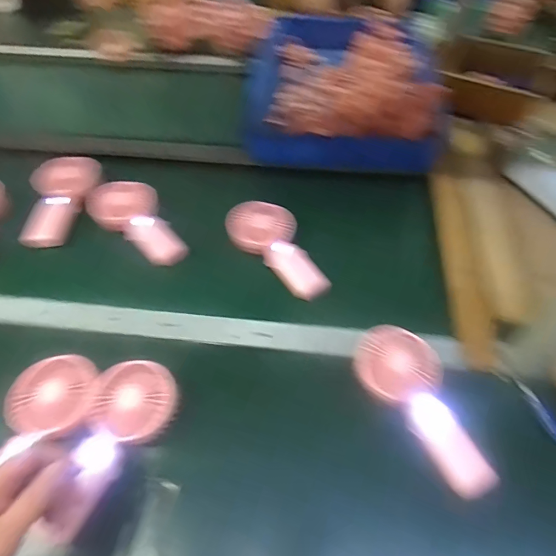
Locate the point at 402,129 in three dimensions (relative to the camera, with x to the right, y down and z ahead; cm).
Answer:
(23.1, -27.4, 71.0)

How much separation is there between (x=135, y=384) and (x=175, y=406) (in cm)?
5.2

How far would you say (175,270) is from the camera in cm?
75.9

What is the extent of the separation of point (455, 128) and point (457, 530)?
72.7cm

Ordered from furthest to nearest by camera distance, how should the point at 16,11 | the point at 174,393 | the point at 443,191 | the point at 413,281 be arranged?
1. the point at 16,11
2. the point at 413,281
3. the point at 443,191
4. the point at 174,393

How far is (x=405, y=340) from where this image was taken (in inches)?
17.98

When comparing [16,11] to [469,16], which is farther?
[16,11]

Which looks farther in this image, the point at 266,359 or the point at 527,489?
the point at 266,359

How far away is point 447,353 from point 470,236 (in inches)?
8.31

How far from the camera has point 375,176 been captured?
0.781 meters

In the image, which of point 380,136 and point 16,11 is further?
point 16,11

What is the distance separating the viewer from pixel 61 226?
0.645 metres

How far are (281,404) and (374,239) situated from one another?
0.392m

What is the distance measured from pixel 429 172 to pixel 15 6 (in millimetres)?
1366

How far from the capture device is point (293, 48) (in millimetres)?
911

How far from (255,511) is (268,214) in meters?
0.539

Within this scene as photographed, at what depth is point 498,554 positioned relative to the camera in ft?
1.697

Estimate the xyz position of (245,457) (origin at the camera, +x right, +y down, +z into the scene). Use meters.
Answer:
(-0.063, 0.350, 0.749)

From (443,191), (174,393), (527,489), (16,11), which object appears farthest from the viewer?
(16,11)

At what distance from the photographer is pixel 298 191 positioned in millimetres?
825

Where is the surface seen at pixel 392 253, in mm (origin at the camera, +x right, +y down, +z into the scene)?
(235, -51, 789)

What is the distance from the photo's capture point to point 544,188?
2.029 feet

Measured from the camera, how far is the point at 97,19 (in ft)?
3.570
